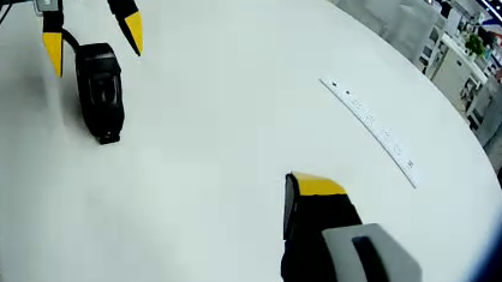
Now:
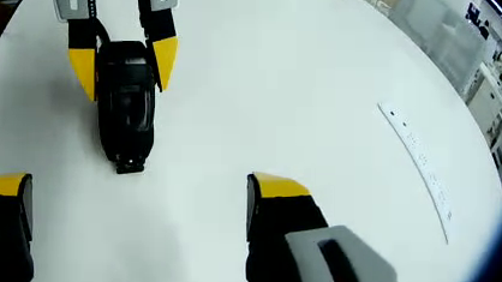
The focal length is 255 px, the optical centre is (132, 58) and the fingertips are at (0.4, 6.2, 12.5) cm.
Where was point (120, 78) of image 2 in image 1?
[93, 68]
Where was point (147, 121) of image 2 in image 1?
[117, 99]
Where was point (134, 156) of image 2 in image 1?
[111, 128]
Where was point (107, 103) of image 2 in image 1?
[86, 89]
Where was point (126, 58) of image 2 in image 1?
[96, 54]
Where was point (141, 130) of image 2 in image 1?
[113, 106]
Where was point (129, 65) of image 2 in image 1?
[98, 59]
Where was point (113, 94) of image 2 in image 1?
[90, 81]
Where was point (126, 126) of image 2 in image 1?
[103, 102]
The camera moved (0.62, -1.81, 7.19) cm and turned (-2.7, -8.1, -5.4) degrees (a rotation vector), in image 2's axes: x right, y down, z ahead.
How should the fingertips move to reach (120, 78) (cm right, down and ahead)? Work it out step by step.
In image 1: (93, 68)
Lens distortion: small
With the camera's turn undone = (93, 68) rotated by (2.7, 8.1, 5.4) degrees = (129, 54)
Parallax in y = 54 - 78 = -24 px
Pixels from centre = 54 - 58 = -4 px
Depth = (focal length · move down - pixels from centre · move ahead) / parallax = (255 · (-1.81) - (-4) · 7.19) / (-24) = (-461.55 - (-28.76)) / (-24) = -432.79 / (-24) = 18.0 cm
Right of the camera = (x - centre x) · depth / focal length = (120 - 132) · 18.0 / 255 = -0.8 cm
Down from the camera = (y - centre y) · depth / focal length = (78 - 58) · 18.0 / 255 = 1.4 cm
From the fingertips = (right, down, depth) - fingertips = (-0.8, 1.4, 18.0) - (0.4, 6.2, 12.5) = (-1.2, -4.8, 5.5) cm
Would the fingertips close on that exact spot? no
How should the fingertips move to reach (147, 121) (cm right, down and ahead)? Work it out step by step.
In image 1: (117, 99)
Lens distortion: small
With the camera's turn undone = (117, 99) rotated by (2.7, 8.1, 5.4) degrees = (150, 87)
Parallax in y = 87 - 121 = -34 px
Pixels from centre = 87 - 58 = 29 px
Depth = (focal length · move down - pixels from centre · move ahead) / parallax = (255 · (-1.81) - 29 · 7.19) / (-34) = (-461.55 - 208.51) / (-34) = -670.06 / (-34) = 19.7 cm
Right of the camera = (x - centre x) · depth / focal length = (147 - 132) · 19.7 / 255 = 1.2 cm
Down from the camera = (y - centre y) · depth / focal length = (121 - 58) · 19.7 / 255 = 4.9 cm
From the fingertips = (right, down, depth) - fingertips = (1.2, 4.9, 19.7) - (0.4, 6.2, 12.5) = (0.8, -1.3, 7.2) cm
Would the fingertips close on that exact spot? no
